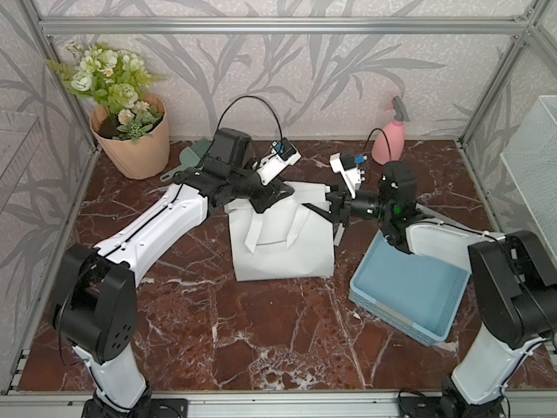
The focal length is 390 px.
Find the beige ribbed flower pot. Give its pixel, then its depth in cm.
(141, 157), 104.9 cm
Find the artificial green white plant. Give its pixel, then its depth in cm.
(118, 77), 96.0 cm
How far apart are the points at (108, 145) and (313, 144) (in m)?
0.594
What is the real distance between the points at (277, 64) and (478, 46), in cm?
53.0
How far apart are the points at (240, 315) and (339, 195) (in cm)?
35.6
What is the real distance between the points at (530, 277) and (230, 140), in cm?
48.2
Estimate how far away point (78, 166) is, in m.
1.208
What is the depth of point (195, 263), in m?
0.969
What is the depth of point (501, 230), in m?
1.083
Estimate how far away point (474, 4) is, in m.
0.952
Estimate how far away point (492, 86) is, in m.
1.098
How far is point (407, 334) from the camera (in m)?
0.844
